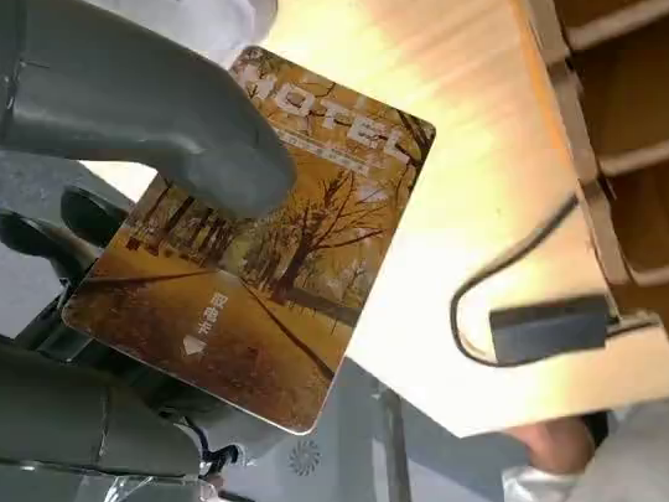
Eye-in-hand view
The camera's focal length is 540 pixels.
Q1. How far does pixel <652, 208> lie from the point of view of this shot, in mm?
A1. 134

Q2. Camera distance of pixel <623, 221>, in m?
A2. 0.136

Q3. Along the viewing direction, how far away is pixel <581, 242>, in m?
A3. 0.320

